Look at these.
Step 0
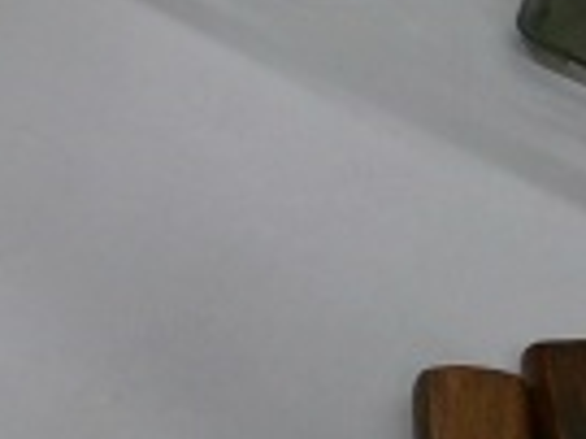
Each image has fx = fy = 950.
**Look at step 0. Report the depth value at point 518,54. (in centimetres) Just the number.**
21.4

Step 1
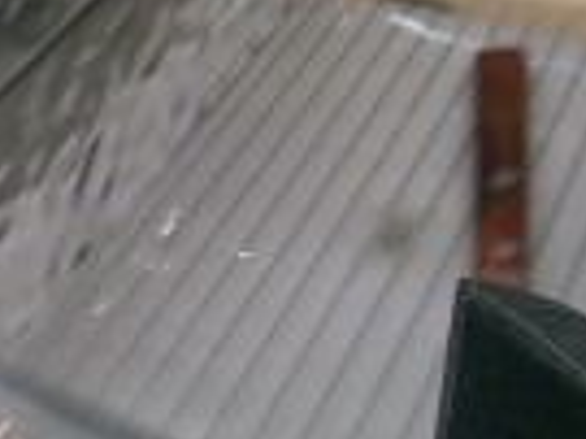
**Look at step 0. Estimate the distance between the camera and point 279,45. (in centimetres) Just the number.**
21.3

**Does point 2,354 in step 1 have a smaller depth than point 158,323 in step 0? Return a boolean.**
false

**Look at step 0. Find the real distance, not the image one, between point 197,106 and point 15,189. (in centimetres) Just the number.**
4.3

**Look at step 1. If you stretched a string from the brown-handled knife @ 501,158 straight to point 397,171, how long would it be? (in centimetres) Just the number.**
3.0

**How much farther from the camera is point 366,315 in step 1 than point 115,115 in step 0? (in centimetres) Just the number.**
6.4

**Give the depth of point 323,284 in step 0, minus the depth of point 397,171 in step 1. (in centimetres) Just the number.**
-13.0

